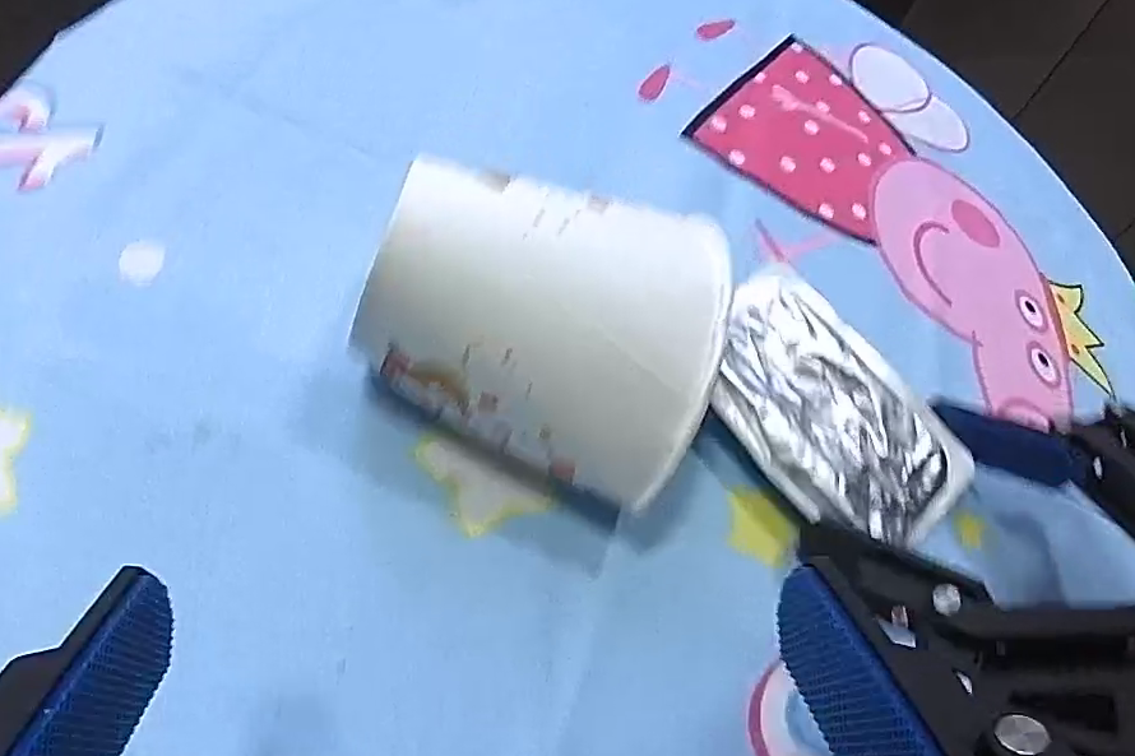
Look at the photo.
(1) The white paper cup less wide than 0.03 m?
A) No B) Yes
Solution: A
